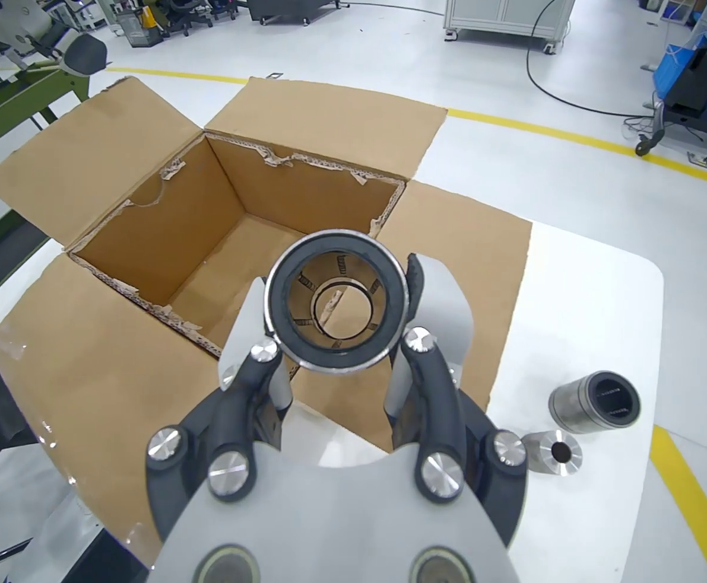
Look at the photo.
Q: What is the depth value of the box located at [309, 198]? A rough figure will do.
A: 377 millimetres
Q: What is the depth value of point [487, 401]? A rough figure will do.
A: 178 millimetres
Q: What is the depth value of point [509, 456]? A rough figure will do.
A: 67 millimetres
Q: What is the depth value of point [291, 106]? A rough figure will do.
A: 355 millimetres
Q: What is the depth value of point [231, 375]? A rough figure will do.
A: 84 millimetres
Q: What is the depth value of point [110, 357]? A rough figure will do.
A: 216 millimetres
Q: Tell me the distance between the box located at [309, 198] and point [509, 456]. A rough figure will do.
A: 366 millimetres
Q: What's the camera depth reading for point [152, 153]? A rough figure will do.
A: 336 millimetres
